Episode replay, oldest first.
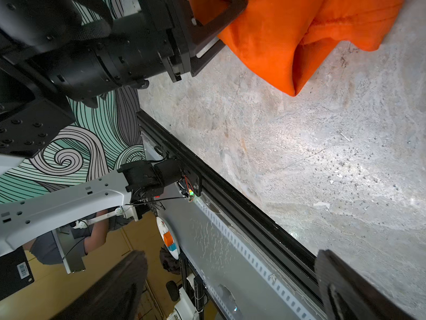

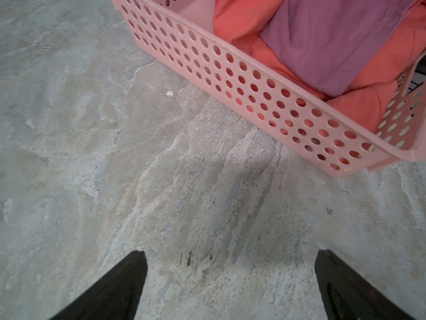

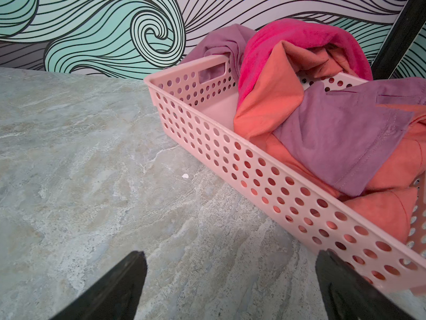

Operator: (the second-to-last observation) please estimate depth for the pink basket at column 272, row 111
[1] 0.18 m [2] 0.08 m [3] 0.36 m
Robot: 1
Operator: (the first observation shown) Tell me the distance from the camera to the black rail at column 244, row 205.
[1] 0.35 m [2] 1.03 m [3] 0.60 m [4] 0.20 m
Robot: 1
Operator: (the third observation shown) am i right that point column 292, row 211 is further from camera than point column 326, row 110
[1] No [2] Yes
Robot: 1
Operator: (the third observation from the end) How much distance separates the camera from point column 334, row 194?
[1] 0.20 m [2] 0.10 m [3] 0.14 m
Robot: 1
